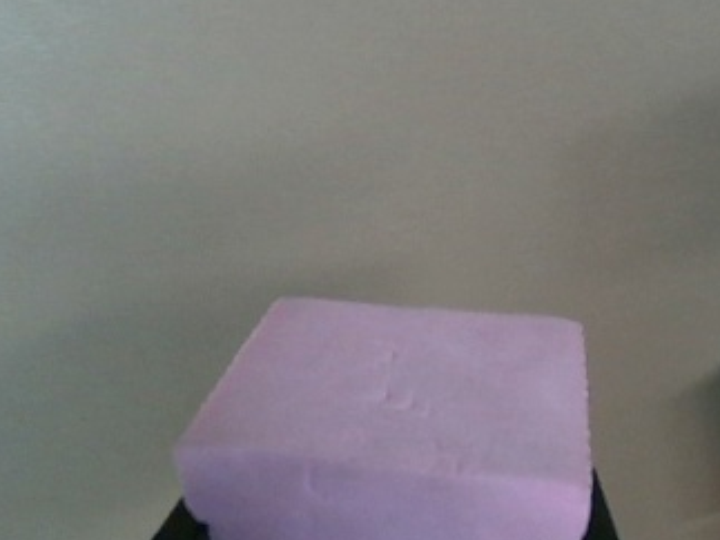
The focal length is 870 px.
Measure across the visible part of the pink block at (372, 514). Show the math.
Physical size ≈ 6.0 cm
Edges: (197, 514), (587, 514)
Apparent size = 587 − 197 = 390 px
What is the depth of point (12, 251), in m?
0.36
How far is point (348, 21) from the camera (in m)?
0.33
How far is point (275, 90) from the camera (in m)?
0.34
